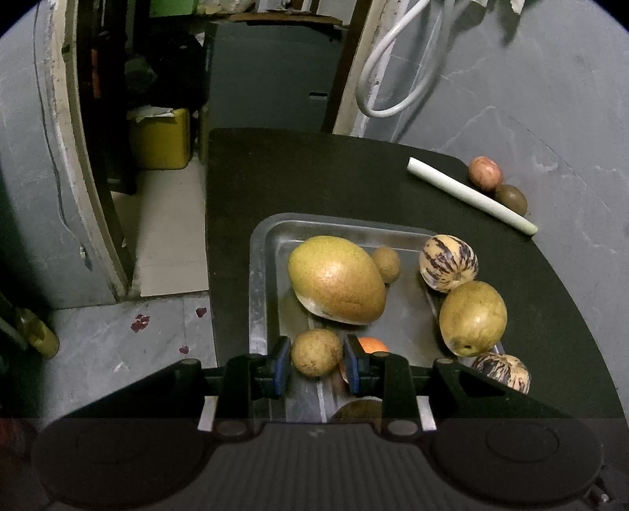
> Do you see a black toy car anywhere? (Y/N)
N
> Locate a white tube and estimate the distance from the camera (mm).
<470, 195>, 379 mm
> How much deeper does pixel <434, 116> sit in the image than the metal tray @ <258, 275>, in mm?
371 mm
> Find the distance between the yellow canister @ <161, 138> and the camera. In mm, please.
1262 mm
